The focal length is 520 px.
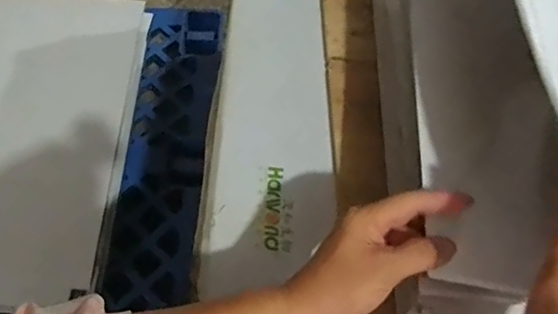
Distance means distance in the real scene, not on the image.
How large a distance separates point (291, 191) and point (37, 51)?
42.64 inches

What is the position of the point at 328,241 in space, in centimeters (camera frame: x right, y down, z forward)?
(3.3, 5.9, 37.2)

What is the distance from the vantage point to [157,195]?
1255 mm

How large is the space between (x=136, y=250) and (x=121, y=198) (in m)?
0.154

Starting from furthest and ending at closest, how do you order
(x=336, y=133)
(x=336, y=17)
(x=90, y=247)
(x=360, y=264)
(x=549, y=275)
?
(x=90, y=247)
(x=336, y=17)
(x=336, y=133)
(x=360, y=264)
(x=549, y=275)

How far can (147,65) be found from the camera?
164.6 cm

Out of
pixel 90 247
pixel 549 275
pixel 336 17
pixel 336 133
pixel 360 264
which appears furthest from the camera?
pixel 90 247

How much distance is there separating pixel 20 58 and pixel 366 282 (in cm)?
127.5

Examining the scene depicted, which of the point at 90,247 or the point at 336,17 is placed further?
the point at 90,247

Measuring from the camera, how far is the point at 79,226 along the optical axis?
3.793ft

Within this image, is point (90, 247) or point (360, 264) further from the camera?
point (90, 247)

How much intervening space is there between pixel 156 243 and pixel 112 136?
27.7cm

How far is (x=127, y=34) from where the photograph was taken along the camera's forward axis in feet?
4.573

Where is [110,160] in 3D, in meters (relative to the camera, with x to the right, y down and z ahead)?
(-0.403, 0.009, 1.208)

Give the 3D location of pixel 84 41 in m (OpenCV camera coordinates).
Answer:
(-0.534, -0.314, 1.371)

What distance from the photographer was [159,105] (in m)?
1.424

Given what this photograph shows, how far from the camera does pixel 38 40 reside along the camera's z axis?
1351 millimetres

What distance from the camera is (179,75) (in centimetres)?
148.8

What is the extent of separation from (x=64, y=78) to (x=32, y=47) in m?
0.140

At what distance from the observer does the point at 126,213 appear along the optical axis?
1.234 metres

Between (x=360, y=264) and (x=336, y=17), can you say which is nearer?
(x=360, y=264)

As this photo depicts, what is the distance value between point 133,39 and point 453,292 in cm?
120.6

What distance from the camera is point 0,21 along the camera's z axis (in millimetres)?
1340
